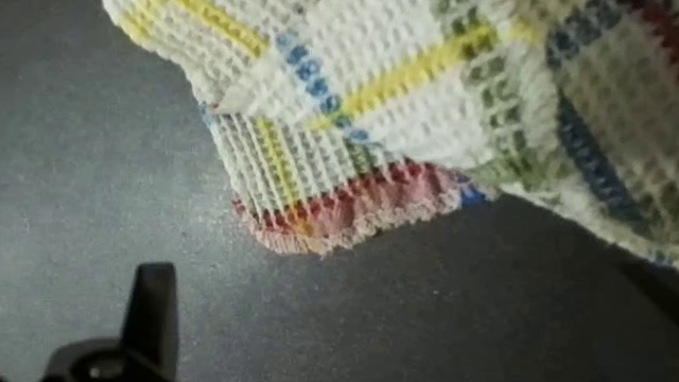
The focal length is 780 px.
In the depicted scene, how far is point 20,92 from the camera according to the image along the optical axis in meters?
0.316

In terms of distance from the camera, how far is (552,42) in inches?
7.53

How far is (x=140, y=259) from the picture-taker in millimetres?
305

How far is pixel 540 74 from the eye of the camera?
16.8 centimetres

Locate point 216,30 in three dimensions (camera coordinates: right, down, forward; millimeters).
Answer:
(-36, -47, 228)

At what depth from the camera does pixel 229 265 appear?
0.915 feet

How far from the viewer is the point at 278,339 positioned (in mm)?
276

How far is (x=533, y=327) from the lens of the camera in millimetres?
221

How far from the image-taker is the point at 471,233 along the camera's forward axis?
0.223 m

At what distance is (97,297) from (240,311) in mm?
83

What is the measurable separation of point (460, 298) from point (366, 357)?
43 millimetres

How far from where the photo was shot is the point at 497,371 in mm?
232

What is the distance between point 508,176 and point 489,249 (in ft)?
0.149

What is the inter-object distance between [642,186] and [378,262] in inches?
3.35

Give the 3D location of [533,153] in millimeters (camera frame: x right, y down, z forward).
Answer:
(41, -8, 174)

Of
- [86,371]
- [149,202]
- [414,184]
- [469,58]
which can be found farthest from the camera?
[149,202]

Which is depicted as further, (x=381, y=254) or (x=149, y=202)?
(x=149, y=202)

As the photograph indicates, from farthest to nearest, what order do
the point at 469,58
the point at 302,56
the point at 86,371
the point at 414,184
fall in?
the point at 414,184 > the point at 302,56 > the point at 469,58 > the point at 86,371

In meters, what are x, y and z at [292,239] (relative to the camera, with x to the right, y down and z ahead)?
(-0.016, 0.016, 0.255)

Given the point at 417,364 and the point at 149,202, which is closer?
the point at 417,364

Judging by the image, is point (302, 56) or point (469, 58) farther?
point (302, 56)

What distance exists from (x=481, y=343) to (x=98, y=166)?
0.164 metres

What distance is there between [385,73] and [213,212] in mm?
111
